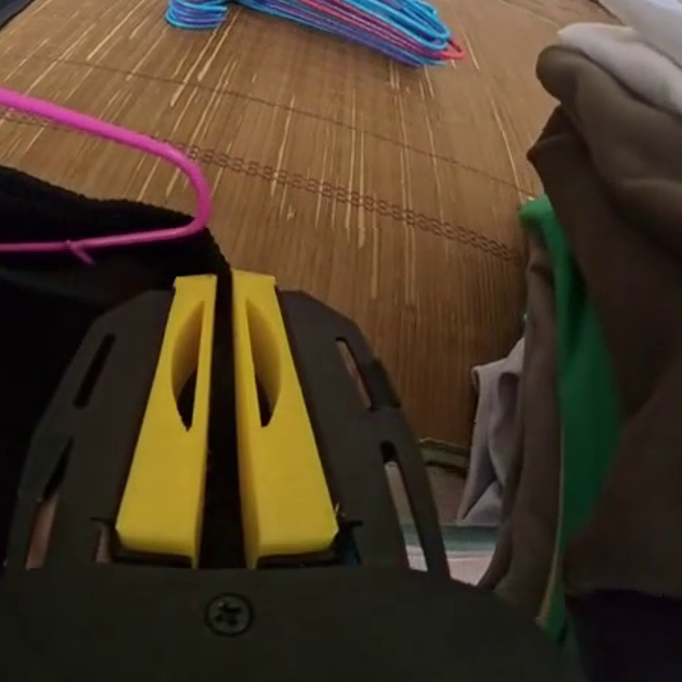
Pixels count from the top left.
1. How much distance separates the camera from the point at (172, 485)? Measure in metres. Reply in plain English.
Measured from the camera, the point at (172, 485) is 0.065 metres away.
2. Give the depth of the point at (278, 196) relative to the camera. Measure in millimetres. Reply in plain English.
Seen from the camera, the point at (278, 196) lies at a depth of 295 millimetres.
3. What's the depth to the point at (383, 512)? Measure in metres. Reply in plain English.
In camera coordinates, the point at (383, 512) has a depth of 0.069 metres.
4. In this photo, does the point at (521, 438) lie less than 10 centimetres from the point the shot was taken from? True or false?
false
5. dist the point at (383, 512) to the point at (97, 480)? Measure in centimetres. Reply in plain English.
The point at (383, 512) and the point at (97, 480) sit about 4.8 centimetres from each other.
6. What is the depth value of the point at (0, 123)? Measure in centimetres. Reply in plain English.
The camera is separated from the point at (0, 123) by 23.7 centimetres.
